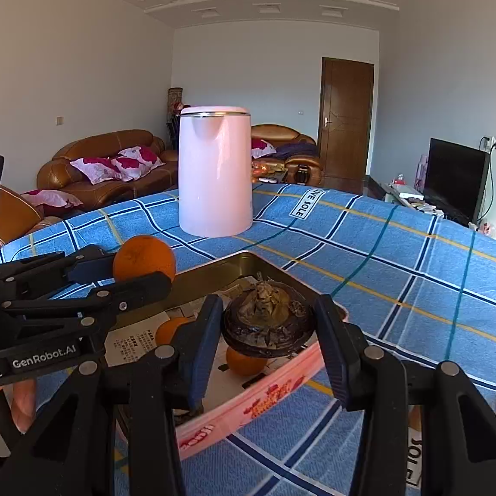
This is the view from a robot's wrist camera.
- If a waterline drawn on the image rose steadily from its bottom edge, which of the pink kettle or the small fruit located at x=243, y=364 would it reach first? Answer in JSON.
- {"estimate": "the small fruit"}
- Does the pink kettle fall short of being as close to the camera as the small fruit located at x=243, y=364? Answer in JSON.
- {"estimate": "yes"}
- If the picture loses rows of pixels from its bottom, does the small fruit located at x=243, y=364 outlast the pink kettle? Answer in JSON.
- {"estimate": "no"}
- Which wording, closer to or farther from, turns 'the small fruit located at x=243, y=364 is ___ the lens than the pink kettle' into an incorrect statement? Answer in JSON.
- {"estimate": "farther from"}
